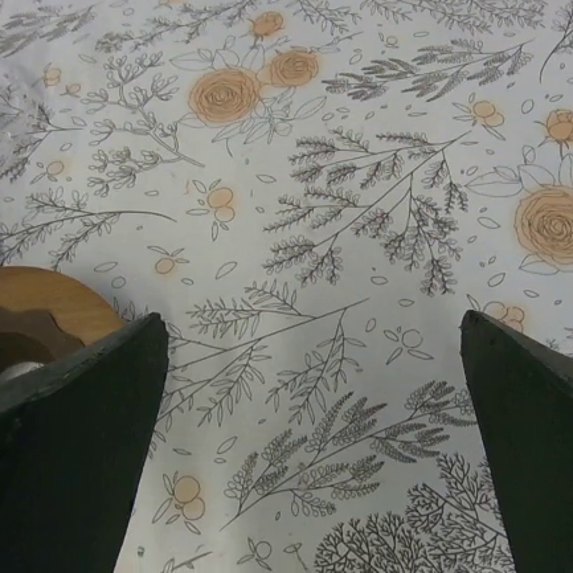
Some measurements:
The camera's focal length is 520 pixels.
In this image, the floral cloth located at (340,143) sits on the gripper's right.
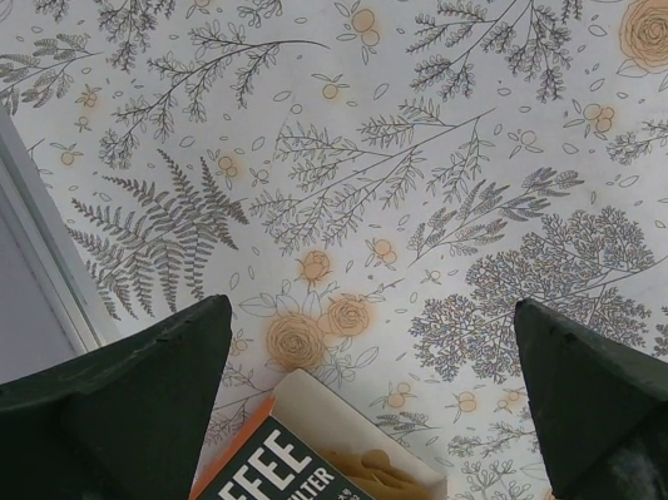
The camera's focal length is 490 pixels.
In this image, the box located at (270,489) sits on the gripper's left.
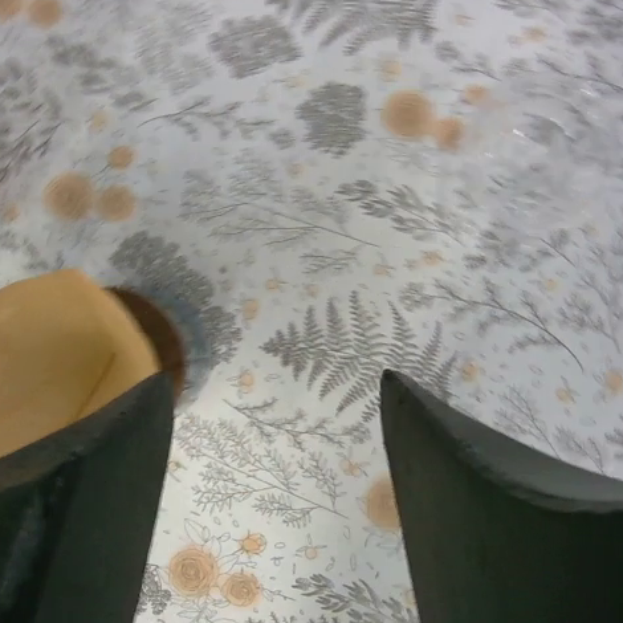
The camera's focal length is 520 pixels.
In this image, the brown paper coffee filter located at (52,347) sits on the gripper's left.
